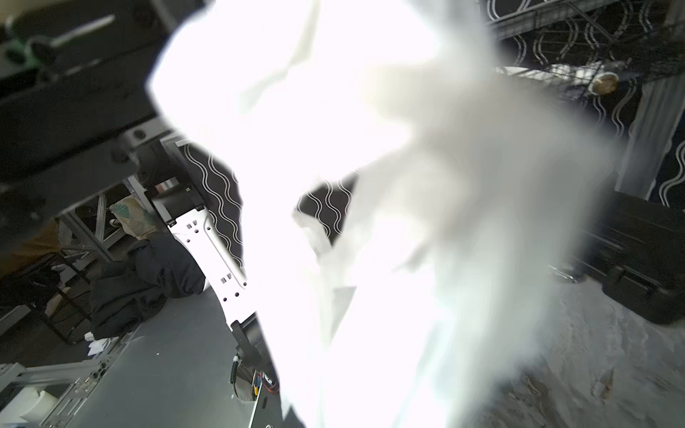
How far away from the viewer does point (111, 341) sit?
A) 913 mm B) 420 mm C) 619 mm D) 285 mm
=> C) 619 mm
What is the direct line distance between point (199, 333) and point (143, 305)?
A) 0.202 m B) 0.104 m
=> A) 0.202 m
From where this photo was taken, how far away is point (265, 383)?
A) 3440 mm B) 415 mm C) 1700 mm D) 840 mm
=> B) 415 mm
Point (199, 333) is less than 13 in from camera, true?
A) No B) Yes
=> A) No
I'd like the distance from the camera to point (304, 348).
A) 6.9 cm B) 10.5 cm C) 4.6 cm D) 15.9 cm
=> B) 10.5 cm
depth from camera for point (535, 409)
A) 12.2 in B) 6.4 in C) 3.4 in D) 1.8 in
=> A) 12.2 in
